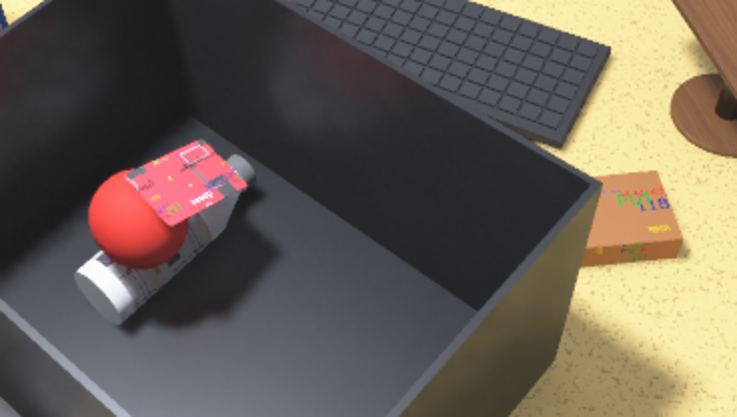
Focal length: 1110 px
depth to pixel <615, 197> (centimeters) = 93.3
depth of pixel <725, 15> (centimeters) = 89.8
the keyboard at <461, 47> z-depth (centimeters) = 105.0
range delta pixel <469, 83> minus pixel <409, 347> (centimeters) = 14.4
nearer to lens (pixel <73, 393> / pixel <27, 251>) = pixel <73, 393>
pixel <431, 337> depth value (centimeters) = 88.0
line length pixel <431, 337> to pixel <27, 251> (centimeters) = 34.4
